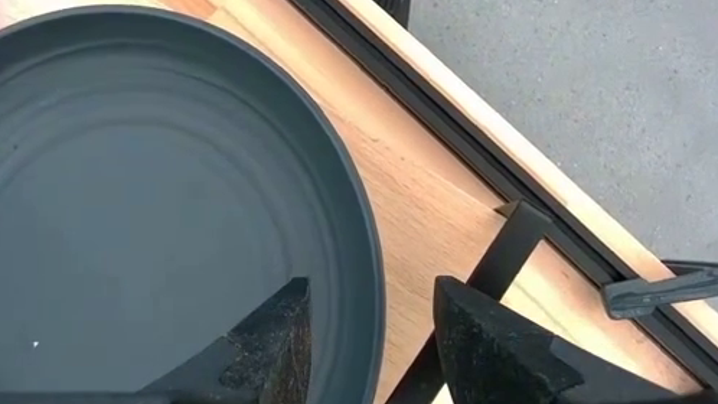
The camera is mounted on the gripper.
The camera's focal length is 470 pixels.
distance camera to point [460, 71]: 47.0 inches
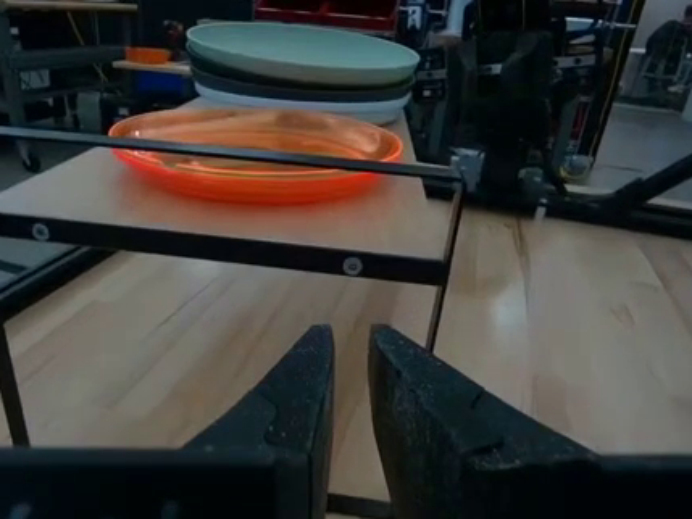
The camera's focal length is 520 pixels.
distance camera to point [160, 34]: 143.3 inches
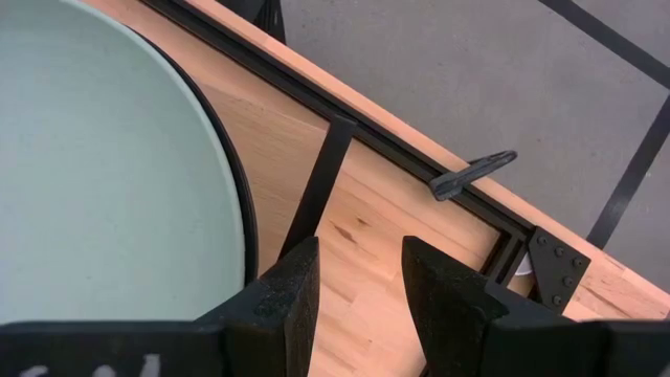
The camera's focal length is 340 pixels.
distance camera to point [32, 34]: 5.2 inches
